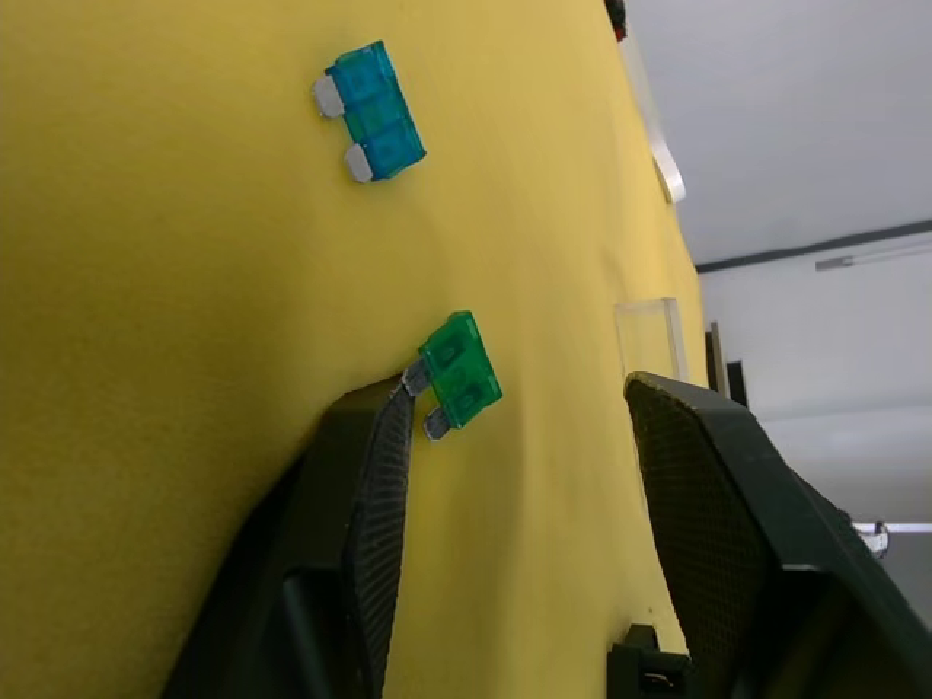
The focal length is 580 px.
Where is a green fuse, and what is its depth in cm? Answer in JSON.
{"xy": [462, 372], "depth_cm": 10.0}
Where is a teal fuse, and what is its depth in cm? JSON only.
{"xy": [372, 109], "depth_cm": 8.9}
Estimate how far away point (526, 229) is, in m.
0.154
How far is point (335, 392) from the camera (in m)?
0.076
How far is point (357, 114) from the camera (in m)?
0.087
